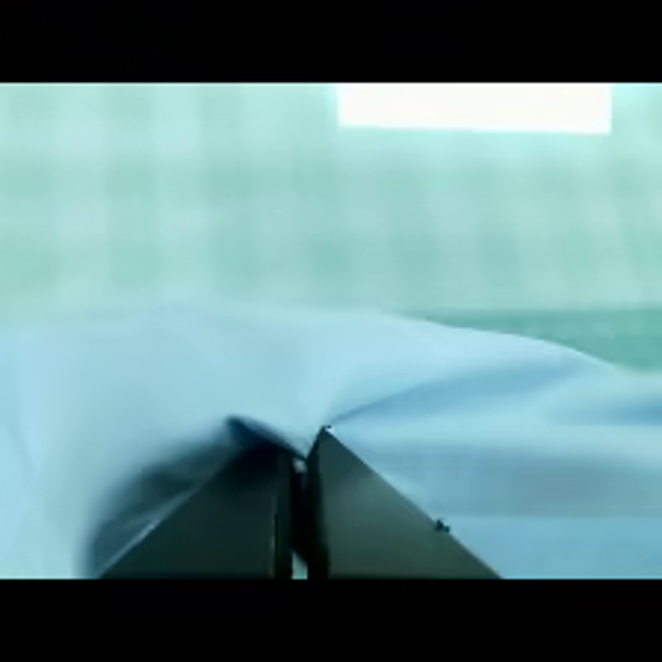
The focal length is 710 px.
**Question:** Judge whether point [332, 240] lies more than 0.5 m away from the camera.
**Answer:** Yes.

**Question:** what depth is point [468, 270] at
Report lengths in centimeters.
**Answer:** Approx. 61.2 cm.

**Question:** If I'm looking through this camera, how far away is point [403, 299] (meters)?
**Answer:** Approx. 0.587 m.

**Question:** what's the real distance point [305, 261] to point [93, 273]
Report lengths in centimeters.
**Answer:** Approx. 16.7 cm.

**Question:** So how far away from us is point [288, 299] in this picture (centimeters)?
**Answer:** Approx. 56.4 cm.

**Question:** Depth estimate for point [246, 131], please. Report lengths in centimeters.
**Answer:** Approx. 61.5 cm.

